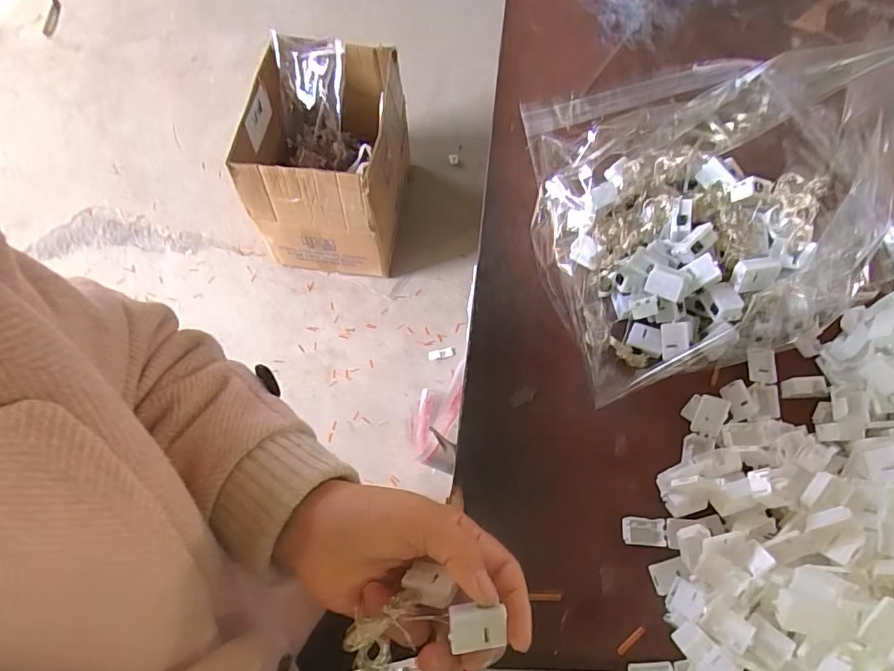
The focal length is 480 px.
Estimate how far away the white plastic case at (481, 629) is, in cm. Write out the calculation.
Edges: (448, 632), (507, 632)
Actual span ≈ 2.8 cm
Apparent span = 507 - 448 = 59 px
Distance = focal length · actual span / apparent span = 480 · 2.8 / 59 = 22.8 cm
